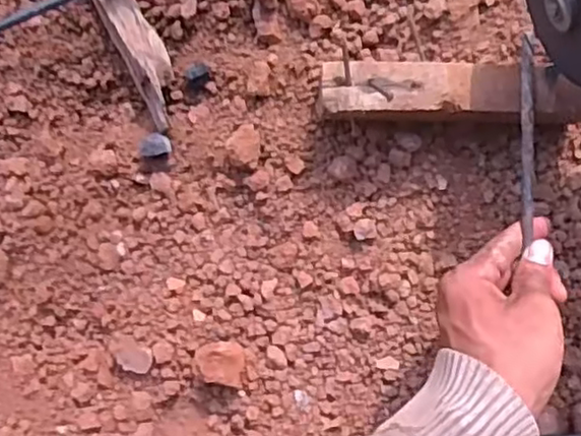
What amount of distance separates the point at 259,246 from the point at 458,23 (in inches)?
8.72

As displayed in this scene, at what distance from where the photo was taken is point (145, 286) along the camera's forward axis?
0.534 meters

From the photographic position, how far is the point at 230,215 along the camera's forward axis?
1.713 ft

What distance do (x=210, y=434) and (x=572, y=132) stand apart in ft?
1.184

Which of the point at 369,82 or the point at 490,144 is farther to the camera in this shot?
the point at 490,144

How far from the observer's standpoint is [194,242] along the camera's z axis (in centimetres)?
53.3

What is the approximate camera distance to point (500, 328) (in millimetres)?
368

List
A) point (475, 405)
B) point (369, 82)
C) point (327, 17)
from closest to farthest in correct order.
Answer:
1. point (475, 405)
2. point (369, 82)
3. point (327, 17)

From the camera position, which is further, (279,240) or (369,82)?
(279,240)

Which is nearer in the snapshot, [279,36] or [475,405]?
[475,405]

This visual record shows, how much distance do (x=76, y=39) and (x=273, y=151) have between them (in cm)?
17.6

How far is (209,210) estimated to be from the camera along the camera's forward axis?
1.727ft

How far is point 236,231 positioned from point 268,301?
5.9 centimetres

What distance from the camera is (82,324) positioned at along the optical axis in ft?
1.789

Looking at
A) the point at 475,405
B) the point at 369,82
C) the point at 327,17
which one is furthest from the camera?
the point at 327,17

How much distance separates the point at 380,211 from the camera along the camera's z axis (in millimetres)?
509

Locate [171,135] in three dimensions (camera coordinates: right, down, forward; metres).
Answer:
(-0.090, -0.063, 0.528)

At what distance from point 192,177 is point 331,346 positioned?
16.8 centimetres

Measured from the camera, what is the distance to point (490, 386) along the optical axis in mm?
358

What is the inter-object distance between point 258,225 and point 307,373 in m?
0.121

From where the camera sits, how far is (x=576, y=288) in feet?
1.635

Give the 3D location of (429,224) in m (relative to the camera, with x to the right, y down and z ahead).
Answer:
(0.105, 0.005, 0.505)

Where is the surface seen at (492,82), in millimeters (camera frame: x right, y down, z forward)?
(135, -90, 447)
